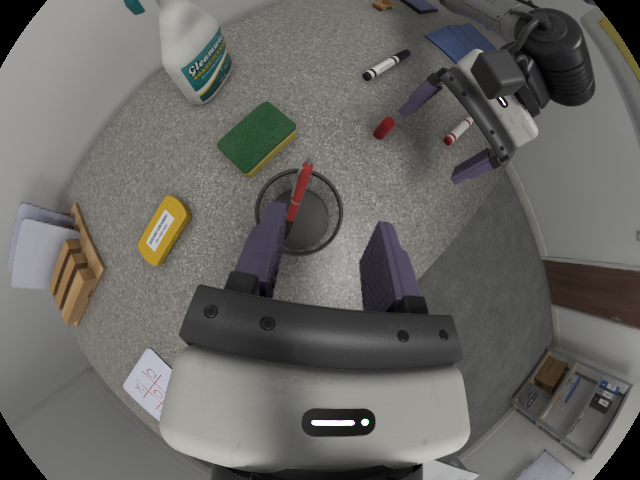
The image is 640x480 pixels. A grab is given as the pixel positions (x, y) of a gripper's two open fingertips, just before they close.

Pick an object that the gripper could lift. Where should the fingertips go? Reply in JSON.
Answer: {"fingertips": [[370, 122], [391, 139]]}

